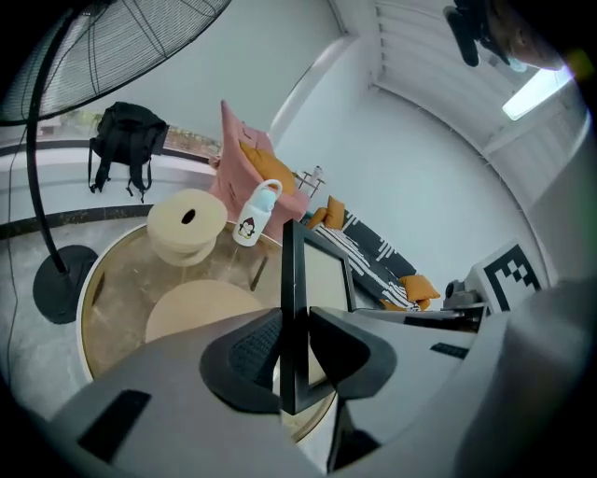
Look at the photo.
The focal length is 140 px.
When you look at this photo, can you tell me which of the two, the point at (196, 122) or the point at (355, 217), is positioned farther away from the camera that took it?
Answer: the point at (355, 217)
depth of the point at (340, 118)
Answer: 157cm
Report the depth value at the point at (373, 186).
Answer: 178cm
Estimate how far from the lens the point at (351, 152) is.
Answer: 182cm
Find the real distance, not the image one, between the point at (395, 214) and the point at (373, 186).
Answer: 50cm
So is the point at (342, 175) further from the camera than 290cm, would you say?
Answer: no
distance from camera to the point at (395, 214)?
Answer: 171cm
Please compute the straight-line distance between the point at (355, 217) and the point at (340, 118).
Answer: 147cm
